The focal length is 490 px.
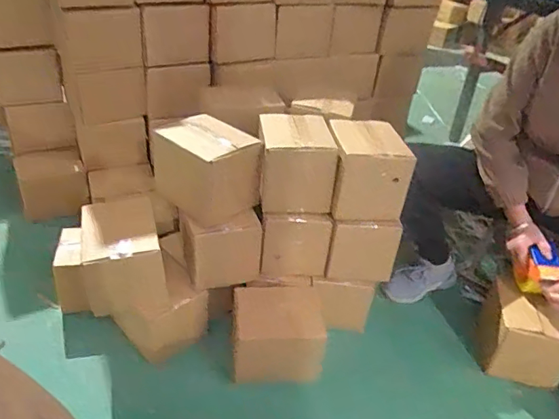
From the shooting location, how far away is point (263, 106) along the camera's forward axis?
1.212 meters

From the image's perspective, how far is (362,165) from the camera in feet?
3.422

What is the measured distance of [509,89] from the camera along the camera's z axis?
1.131m

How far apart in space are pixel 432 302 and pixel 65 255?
3.196ft

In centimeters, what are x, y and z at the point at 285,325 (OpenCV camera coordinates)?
(1.2, 25.3, 106.3)

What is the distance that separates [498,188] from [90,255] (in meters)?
0.941

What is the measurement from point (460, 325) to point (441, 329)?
0.179ft

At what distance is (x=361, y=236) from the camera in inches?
44.54

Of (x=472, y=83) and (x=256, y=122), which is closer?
(x=256, y=122)

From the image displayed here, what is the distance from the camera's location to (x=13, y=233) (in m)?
1.594

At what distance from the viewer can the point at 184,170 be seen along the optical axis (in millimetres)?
1284

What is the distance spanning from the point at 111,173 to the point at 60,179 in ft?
0.628

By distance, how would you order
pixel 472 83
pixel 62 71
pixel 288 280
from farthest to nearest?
pixel 472 83 → pixel 62 71 → pixel 288 280

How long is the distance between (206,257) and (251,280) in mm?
136

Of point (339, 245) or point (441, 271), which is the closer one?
point (339, 245)

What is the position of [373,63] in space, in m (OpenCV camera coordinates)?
(0.311, -0.484, 1.634)

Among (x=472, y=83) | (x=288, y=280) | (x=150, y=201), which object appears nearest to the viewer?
(x=288, y=280)

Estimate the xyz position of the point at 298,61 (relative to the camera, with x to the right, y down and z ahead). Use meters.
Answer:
(0.059, -0.473, 1.565)

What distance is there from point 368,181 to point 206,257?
0.399 metres

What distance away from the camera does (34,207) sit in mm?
1631

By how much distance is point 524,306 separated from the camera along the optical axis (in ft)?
3.793

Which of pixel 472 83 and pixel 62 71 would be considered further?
pixel 472 83

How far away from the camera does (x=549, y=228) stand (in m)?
1.451
